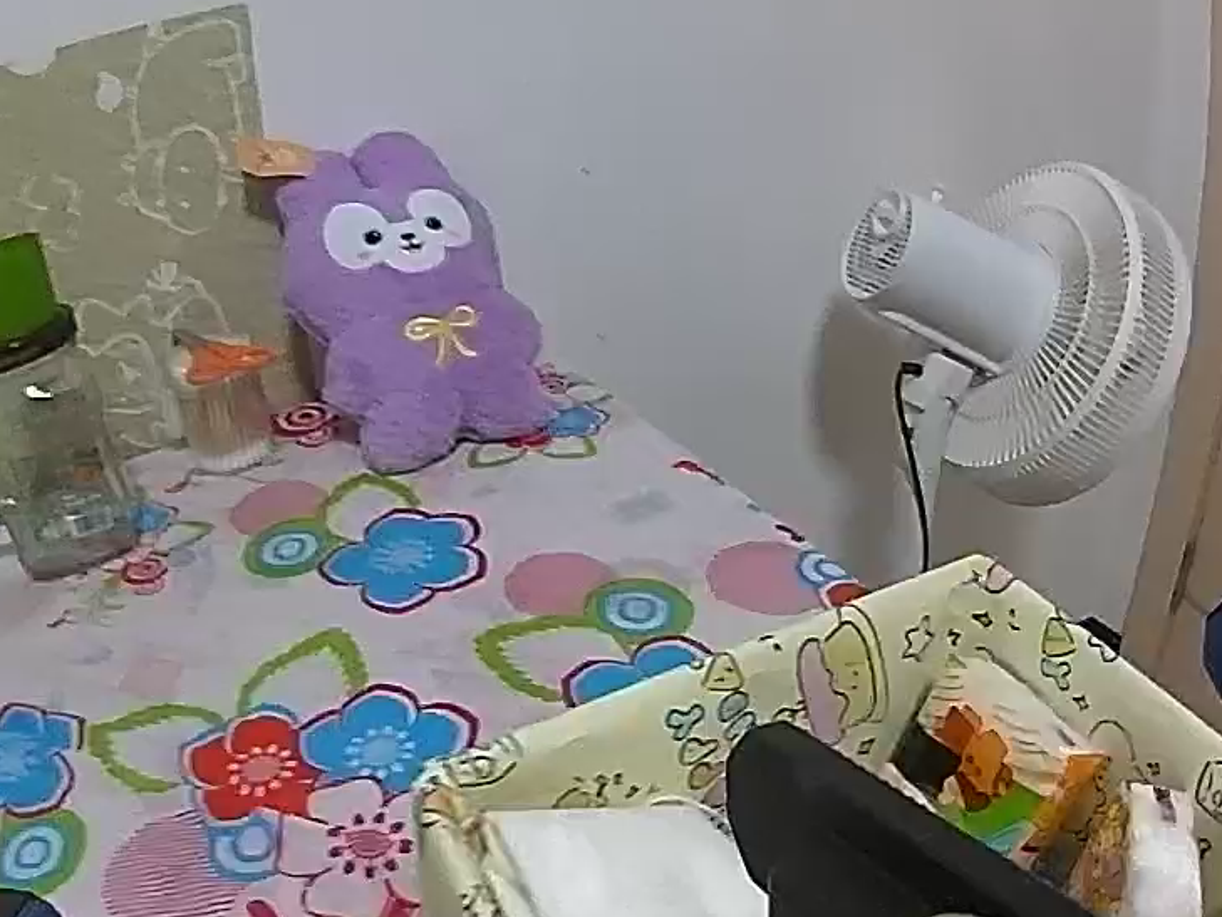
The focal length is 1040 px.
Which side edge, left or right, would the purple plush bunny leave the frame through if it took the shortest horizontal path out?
left

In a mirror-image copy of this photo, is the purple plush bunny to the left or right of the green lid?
left

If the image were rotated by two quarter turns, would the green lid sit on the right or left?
right

